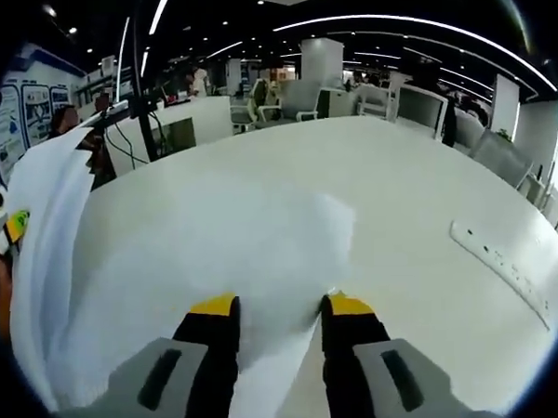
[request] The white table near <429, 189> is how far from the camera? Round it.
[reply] 24 cm.
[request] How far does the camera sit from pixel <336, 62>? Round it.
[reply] 498 cm.
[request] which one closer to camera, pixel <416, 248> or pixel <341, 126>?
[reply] Pixel <416, 248>, it seems.
